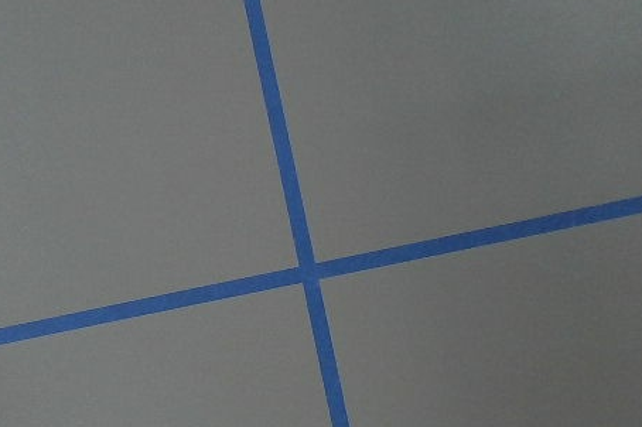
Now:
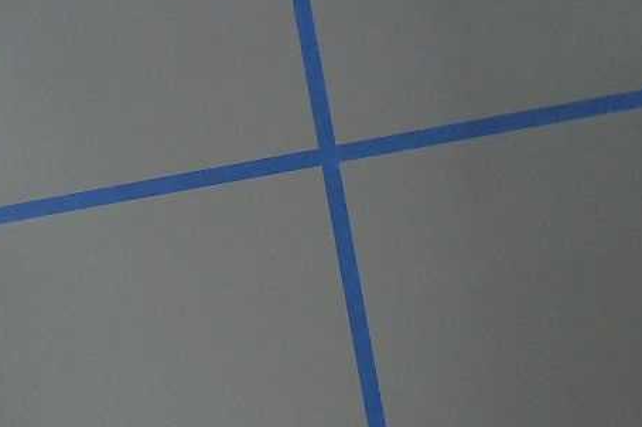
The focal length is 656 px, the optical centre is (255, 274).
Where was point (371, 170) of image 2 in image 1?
[349, 285]
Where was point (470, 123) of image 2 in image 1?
[440, 239]
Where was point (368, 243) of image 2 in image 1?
[349, 355]
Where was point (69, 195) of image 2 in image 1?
[63, 316]
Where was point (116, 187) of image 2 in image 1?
[108, 307]
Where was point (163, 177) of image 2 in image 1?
[152, 297]
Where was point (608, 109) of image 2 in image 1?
[569, 223]
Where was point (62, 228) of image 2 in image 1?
[57, 347]
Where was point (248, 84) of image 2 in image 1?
[230, 206]
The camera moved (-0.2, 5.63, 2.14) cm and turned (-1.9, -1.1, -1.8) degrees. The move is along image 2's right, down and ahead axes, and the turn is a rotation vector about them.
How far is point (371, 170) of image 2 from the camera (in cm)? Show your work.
Match in image 1: (349, 285)
Lens distortion: small
Without the rotation = (349, 285) rotated by (1.9, 1.1, 1.8) degrees = (362, 266)
Shift in y = 266 - 170 = 96 px
Pixels from centre = 266 - 274 = -8 px
Depth = (focal length * move down - pixels from centre * move ahead) / shift = (656 * 5.63 - (-8) * 2.14) / 96 = (3693.28 - (-17.12)) / 96 = 3710.4 / 96 = 38.6 cm
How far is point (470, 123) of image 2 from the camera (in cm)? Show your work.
Match in image 1: (440, 239)
Lens distortion: small
Without the rotation = (440, 239) rotated by (1.9, 1.1, 1.8) degrees = (455, 223)
Shift in y = 223 - 123 = 100 px
Pixels from centre = 223 - 274 = -51 px
Depth = (focal length * move down - pixels from centre * move ahead) / shift = (656 * 5.63 - (-51) * 2.14) / 100 = (3693.28 - (-109.14)) / 100 = 3802.42 / 100 = 38.0 cm
